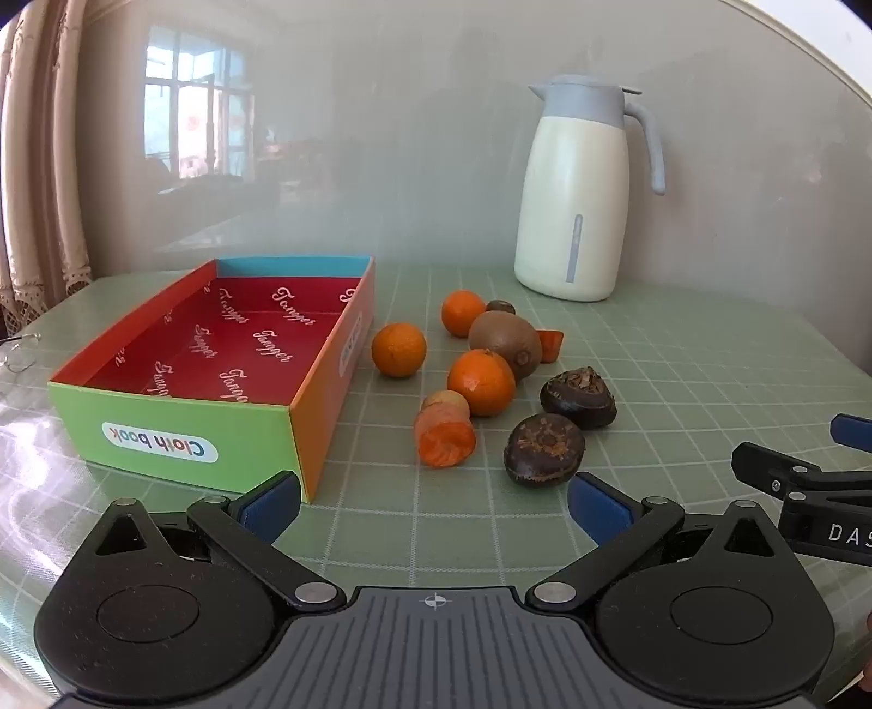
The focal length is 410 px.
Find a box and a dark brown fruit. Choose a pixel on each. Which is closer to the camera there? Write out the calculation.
Box: pixel (219, 385), depth ≈ 25.9 cm
Dark brown fruit: pixel (543, 451), depth ≈ 19.2 cm
Comparison: 19.2 < 25.9
Closer to the camera: dark brown fruit
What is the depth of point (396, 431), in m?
0.236
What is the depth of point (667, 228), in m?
0.507
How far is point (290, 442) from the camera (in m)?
0.159
